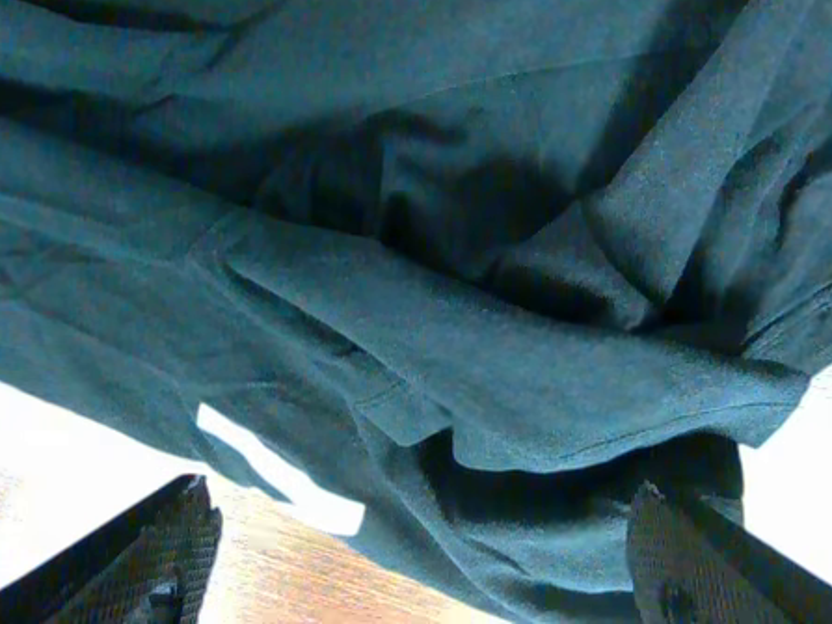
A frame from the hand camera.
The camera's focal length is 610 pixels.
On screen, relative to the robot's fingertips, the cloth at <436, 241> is higher.
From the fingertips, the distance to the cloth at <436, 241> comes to 11.3 cm.
